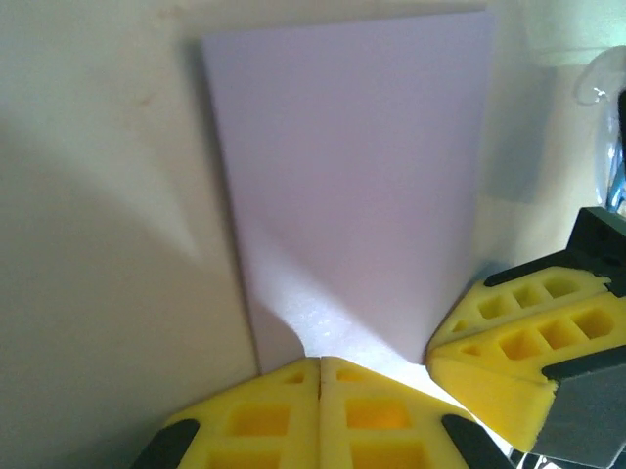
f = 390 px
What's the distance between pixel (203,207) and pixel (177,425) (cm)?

4 centimetres.

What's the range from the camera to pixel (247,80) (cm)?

6 centimetres.

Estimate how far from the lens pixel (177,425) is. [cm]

6 centimetres.

